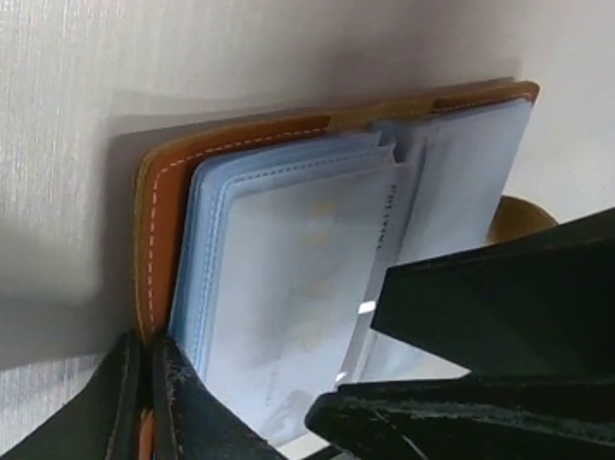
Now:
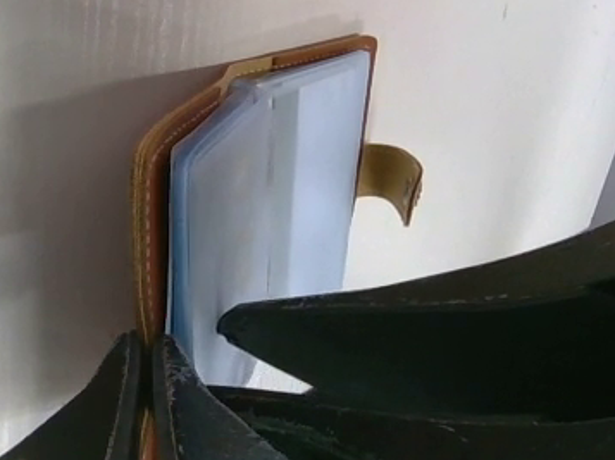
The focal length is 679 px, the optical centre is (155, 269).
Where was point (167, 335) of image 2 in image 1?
on the gripper
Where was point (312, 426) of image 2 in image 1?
moved
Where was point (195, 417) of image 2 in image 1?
on the gripper
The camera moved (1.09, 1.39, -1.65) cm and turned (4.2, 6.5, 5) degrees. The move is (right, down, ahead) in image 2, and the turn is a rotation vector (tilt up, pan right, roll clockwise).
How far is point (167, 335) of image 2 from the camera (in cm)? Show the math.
In image 1: it moves with the camera, so can't triangulate
Estimated depth ≈ 14.1 cm
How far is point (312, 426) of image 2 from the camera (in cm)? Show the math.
In image 1: it moved, so can't triangulate
Estimated depth ≈ 12.8 cm
